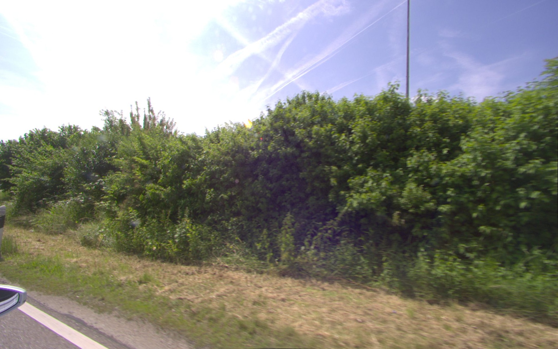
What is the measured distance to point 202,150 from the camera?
28.1 feet

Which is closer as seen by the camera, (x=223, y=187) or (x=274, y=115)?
(x=274, y=115)

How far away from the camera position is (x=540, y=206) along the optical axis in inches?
163

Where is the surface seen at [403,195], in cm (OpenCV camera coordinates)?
(236, 29, 540)

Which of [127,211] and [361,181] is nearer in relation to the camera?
[361,181]

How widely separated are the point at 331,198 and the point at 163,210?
4916 millimetres

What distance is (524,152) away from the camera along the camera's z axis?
174 inches

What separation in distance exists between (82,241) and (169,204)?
3.20m

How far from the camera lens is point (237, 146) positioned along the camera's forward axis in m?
7.02

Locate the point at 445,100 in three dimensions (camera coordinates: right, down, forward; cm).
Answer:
(334, -153, 576)

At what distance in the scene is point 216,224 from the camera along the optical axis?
7.29 metres

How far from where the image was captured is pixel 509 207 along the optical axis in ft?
14.3

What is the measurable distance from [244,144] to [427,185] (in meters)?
4.00

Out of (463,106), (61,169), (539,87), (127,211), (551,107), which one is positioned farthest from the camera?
(61,169)

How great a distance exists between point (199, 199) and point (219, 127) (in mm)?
3190

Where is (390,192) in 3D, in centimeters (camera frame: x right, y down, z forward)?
(196, 21, 504)

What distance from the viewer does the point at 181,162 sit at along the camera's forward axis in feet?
27.3

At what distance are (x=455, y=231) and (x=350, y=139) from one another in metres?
3.14

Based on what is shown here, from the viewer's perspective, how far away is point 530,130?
4.31m

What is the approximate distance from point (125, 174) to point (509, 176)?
33.4 feet

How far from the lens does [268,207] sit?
6798 millimetres

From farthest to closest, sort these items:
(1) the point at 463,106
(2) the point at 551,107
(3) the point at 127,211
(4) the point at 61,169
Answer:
(4) the point at 61,169 > (3) the point at 127,211 > (1) the point at 463,106 > (2) the point at 551,107

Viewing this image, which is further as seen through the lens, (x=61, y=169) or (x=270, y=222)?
(x=61, y=169)
